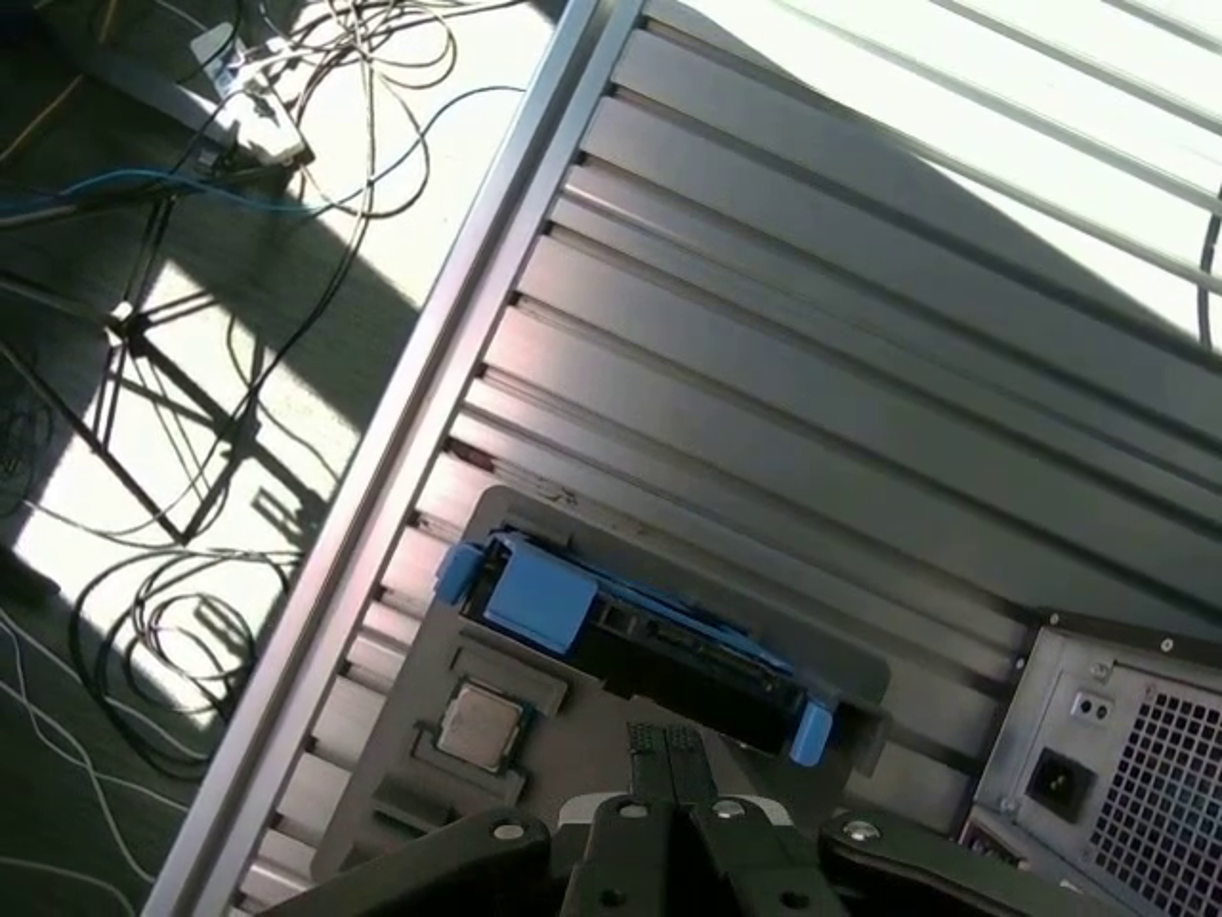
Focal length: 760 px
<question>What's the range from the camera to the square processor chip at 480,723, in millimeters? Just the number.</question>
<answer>347</answer>
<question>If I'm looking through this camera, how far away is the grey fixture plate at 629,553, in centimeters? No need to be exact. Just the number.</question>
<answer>37</answer>
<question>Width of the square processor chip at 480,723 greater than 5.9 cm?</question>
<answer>No</answer>
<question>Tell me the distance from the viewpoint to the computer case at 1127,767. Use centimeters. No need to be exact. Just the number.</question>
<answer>30</answer>
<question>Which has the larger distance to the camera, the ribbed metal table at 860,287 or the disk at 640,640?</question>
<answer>ribbed metal table</answer>
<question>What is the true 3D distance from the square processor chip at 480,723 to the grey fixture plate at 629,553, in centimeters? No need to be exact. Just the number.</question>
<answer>11</answer>
